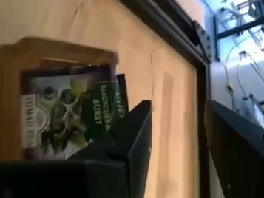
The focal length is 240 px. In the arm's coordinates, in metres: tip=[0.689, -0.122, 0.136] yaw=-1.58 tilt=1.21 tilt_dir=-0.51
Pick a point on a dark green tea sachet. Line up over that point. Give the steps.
Dark green tea sachet: at (70, 112)
Where the gripper would land: (44, 152)
Gap right in the picture: about -0.018 m, ignoring height (the point only appears right of the landing spot because of the viewpoint)
Gap up in the picture: about 0.010 m
Picture right, in the arm's axes = (cos(yaw), sin(yaw)) = (cos(-1.58), sin(-1.58)) = (-0.009, -1.000)
Picture up, in the arm's axes = (-sin(yaw), cos(yaw)) = (1.000, -0.009)
Move = gap right * picture right + gap up * picture up = -0.018 * (-0.009, -1.000) + 0.010 * (1.000, -0.009) = (0.010, 0.018) m
New position = tip + move = (0.689, -0.122) + (0.010, 0.018) = (0.699, -0.104) m
Length of the move = sqrt(0.010^2 + 0.018^2) = 0.021 m
Lined up already (within 0.02 m)? 0.021 >= 0.02, so no
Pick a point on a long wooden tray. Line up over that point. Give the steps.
Long wooden tray: at (6, 61)
Where the gripper would land: (44, 152)
Gap right in the picture: about -0.054 m
Gap up in the picture: about 0.030 m
Picture right, in the arm's axes = (cos(yaw), sin(yaw)) = (cos(-1.58), sin(-1.58)) = (-0.009, -1.000)
Picture up, in the arm's axes = (-sin(yaw), cos(yaw)) = (1.000, -0.009)
Move = gap right * picture right + gap up * picture up = -0.054 * (-0.009, -1.000) + 0.030 * (1.000, -0.009) = (0.030, 0.054) m
New position = tip + move = (0.689, -0.122) + (0.030, 0.054) = (0.719, -0.068) m
Length of the move = sqrt(0.030^2 + 0.054^2) = 0.062 m
Lined up already (within 0.02 m)? 0.062 >= 0.02, so no
